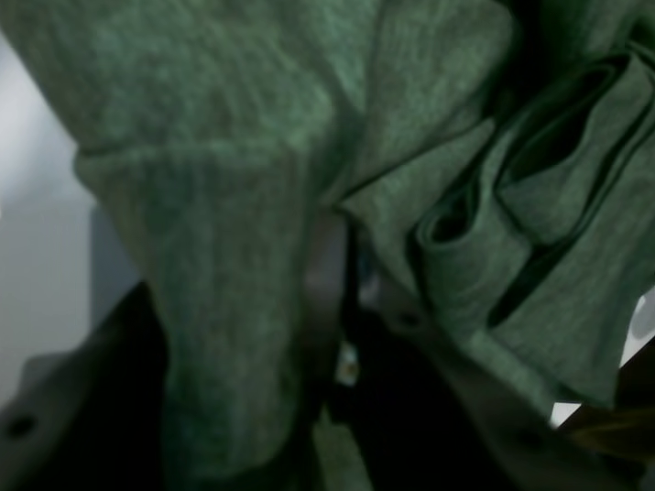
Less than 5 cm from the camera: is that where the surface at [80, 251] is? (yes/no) no
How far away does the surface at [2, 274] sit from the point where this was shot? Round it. 10 cm
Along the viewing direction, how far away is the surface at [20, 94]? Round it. 10 cm
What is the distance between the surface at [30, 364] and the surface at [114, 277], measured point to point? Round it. 3 cm
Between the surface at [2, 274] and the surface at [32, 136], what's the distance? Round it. 3 cm
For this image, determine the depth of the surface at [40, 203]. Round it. 10 cm
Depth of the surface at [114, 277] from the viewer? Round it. 12 cm
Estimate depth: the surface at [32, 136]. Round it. 10 cm
